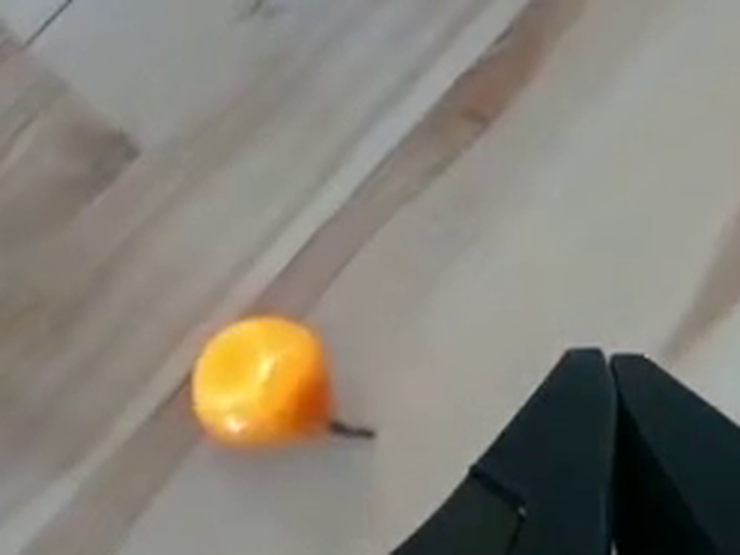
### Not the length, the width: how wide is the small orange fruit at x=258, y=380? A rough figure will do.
0.03 m.

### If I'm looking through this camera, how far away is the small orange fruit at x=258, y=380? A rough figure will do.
0.22 m.

